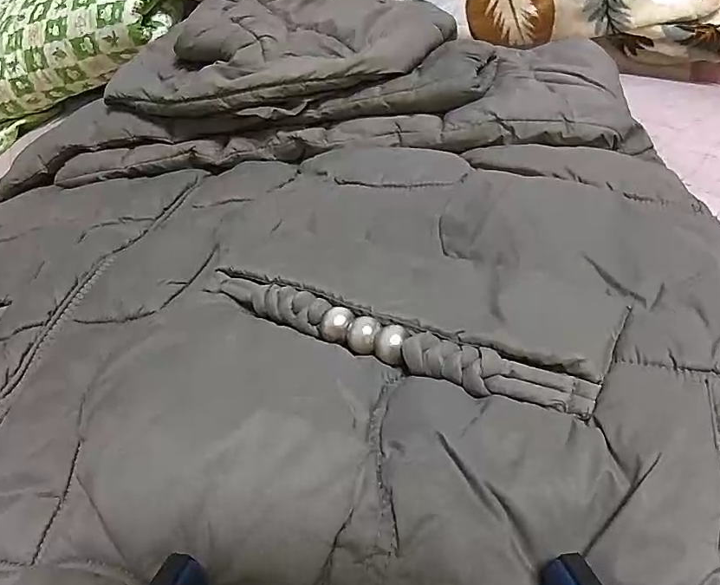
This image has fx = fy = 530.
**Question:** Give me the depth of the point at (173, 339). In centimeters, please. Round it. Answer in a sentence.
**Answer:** Relative to the camera, the point at (173, 339) sits at a depth of 16 cm.

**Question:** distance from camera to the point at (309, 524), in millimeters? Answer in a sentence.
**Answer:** The distance from the camera to the point at (309, 524) is 107 mm.

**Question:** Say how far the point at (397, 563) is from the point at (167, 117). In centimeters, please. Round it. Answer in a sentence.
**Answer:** The segment joining the point at (397, 563) and the point at (167, 117) has a length of 33 cm.

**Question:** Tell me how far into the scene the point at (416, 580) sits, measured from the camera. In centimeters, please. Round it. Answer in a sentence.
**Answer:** The estimated depth of the point at (416, 580) from the camera is 9 cm.

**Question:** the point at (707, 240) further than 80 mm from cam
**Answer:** Yes.

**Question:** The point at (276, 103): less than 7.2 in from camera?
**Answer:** No.

